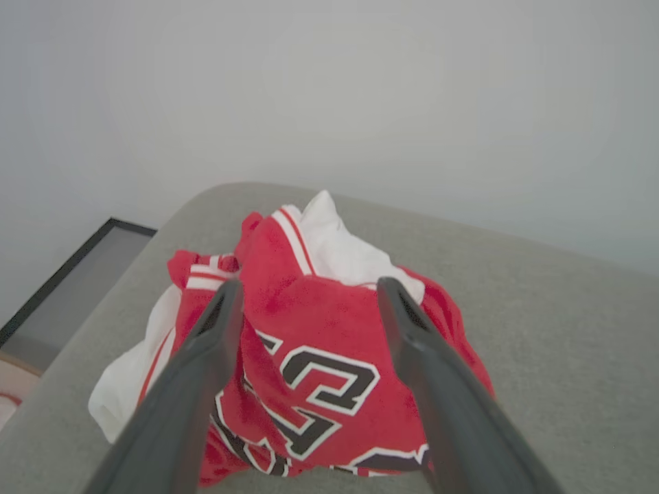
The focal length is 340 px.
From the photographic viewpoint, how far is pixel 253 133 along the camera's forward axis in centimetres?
50.6

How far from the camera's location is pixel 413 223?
15.00 inches

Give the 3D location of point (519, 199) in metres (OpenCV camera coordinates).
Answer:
(0.275, -0.069, 0.497)

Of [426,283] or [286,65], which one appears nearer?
[426,283]

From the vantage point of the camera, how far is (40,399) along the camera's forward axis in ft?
0.728

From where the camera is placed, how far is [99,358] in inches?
9.63

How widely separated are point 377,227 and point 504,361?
0.173 m

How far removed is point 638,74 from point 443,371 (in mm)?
485

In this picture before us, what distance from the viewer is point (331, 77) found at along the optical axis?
1.404ft

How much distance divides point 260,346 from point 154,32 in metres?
0.463

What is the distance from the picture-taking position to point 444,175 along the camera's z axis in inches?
19.44

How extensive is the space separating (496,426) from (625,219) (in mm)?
585

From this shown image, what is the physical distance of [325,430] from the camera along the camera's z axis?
6.19 inches

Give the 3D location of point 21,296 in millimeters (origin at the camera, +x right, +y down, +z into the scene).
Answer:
(-620, 100, 633)

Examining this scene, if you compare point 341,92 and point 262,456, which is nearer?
point 262,456

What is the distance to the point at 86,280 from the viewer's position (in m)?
0.733

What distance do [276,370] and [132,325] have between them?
0.550 ft

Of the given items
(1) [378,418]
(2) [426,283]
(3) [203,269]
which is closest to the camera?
(1) [378,418]

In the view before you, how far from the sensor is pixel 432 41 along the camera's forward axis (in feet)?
1.249

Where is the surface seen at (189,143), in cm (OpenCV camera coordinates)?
(-23.5, -17.4, 54.7)

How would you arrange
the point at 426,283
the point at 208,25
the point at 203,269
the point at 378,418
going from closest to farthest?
the point at 378,418
the point at 203,269
the point at 426,283
the point at 208,25

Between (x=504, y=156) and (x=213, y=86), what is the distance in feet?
1.354

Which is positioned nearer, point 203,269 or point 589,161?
point 203,269
